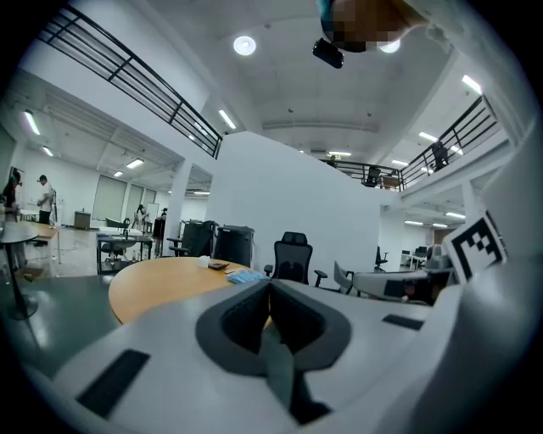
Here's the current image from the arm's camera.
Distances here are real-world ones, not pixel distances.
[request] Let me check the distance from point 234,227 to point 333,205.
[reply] 1.87 metres
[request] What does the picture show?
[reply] A fisheye view from a gripper shows a large white office space with a round-edged wooden table, black office chairs, an upper level with railings and a few people in the background.
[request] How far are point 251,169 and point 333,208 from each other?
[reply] 1.95 metres
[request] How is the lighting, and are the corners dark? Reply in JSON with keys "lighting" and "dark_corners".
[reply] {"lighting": "bright indoor ceiling lights", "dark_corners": true}
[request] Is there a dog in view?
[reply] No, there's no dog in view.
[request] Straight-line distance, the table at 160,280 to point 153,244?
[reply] 3.63 metres
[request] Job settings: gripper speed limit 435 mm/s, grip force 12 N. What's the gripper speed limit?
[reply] 435 mm/s
